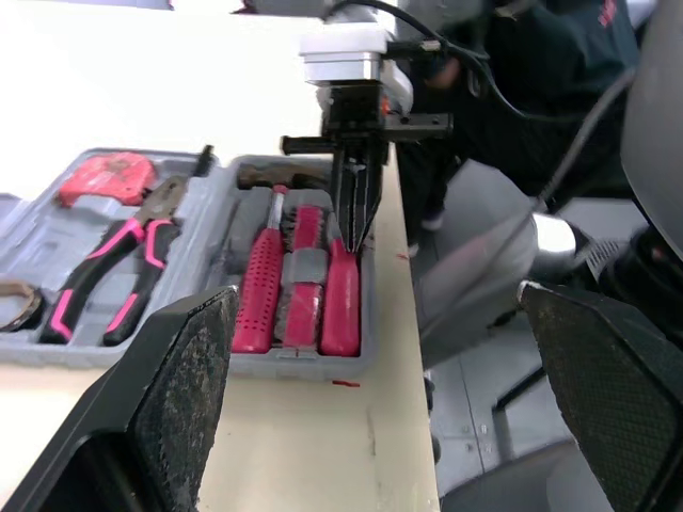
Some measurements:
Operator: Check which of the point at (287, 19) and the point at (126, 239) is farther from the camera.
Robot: The point at (287, 19)
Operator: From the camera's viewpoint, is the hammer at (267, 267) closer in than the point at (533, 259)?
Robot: Yes
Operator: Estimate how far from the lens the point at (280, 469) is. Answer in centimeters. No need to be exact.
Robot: 20 centimeters
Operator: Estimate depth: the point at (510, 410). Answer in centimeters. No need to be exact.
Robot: 96 centimeters
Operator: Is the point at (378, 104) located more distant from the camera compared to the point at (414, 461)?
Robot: Yes
